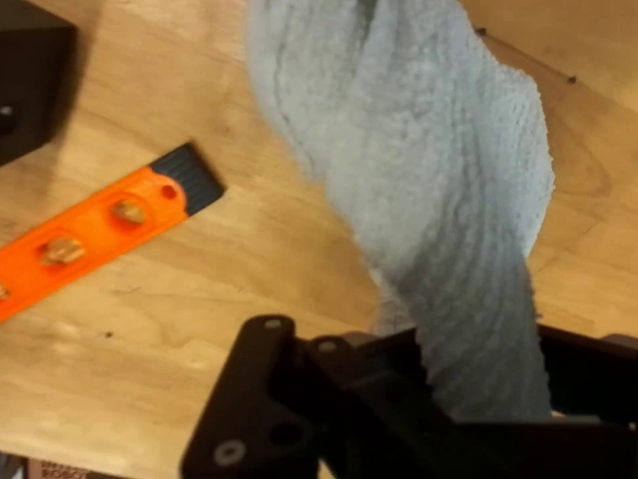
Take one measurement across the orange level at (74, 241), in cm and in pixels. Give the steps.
Real size ≈ 4.3 cm
Opposite edges: (59, 214), (91, 271)
Size in pixels = √((91 − 59)² + (271 − 214)²) = 65 px
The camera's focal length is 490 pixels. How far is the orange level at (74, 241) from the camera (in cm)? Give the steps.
Distance from the camera = focal length × real size / size in pixels = 490 × 4.3 / 65 = 32.4 cm
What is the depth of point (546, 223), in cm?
35.8
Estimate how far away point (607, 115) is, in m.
0.326
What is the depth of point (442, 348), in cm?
11.1
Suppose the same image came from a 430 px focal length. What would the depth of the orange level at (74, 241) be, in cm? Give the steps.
Distance from the camera = focal length × real size / size in pixels = 430 × 4.3 / 65 = 28.4 cm
